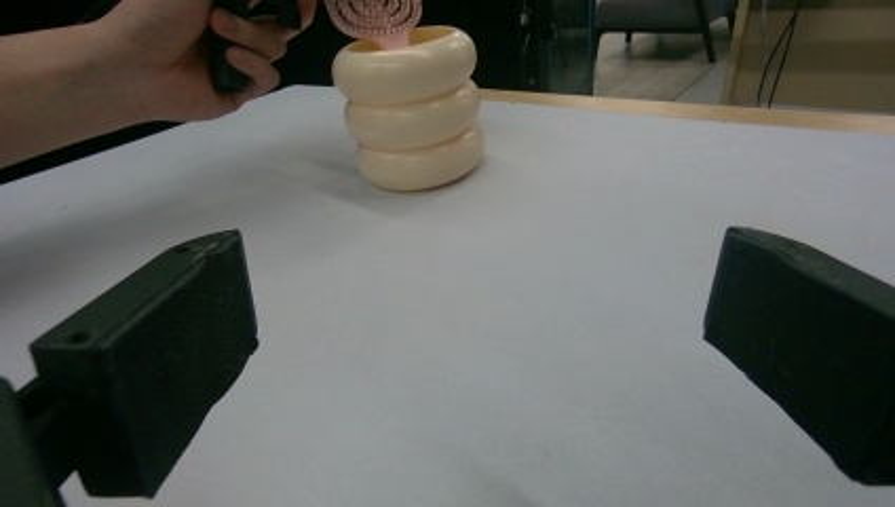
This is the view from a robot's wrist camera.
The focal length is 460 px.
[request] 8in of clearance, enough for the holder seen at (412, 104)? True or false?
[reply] True
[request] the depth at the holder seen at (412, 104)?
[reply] Approximately 30.6cm
